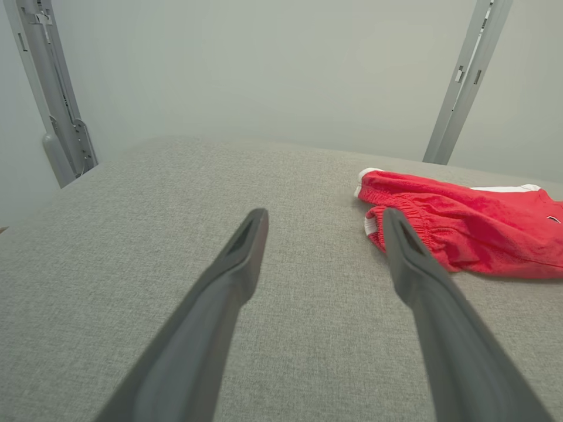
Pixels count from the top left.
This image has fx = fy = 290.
Measured from the camera, the point at (539,106) is 63 cm away.
The distance of the point at (347,343) from the point at (539,106) is about 82 cm.
The distance between the lens and the point at (533,132) is 66 cm.
The camera depth at the point at (347,343) is 20 cm.
Of the point at (307,326) and the point at (560,106), the more remote from the camera is the point at (560,106).
The z-distance from the camera to the point at (244,90) is 73 cm.
